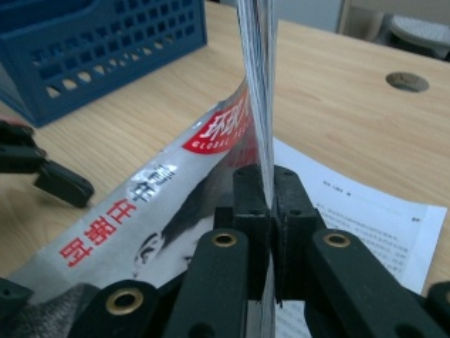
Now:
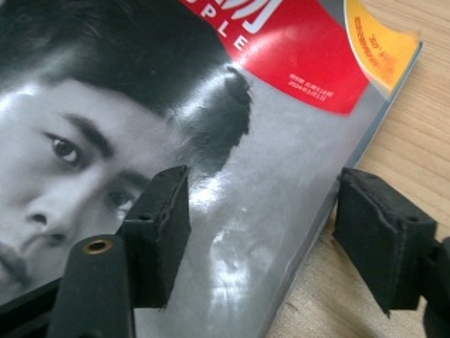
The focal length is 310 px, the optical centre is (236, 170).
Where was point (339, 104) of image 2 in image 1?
hidden
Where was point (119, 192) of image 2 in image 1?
hidden
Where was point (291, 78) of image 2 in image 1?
hidden
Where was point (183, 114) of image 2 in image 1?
hidden
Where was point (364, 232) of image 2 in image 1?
on the gripper
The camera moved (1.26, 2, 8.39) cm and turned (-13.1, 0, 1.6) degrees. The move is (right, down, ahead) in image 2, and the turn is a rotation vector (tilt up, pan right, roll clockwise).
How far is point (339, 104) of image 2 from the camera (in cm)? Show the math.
Same point in image 1: hidden, so can't triangulate
Estimated depth: about 11.4 cm
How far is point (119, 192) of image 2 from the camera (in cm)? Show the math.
Same point in image 1: hidden, so can't triangulate
Estimated depth: about 9.8 cm
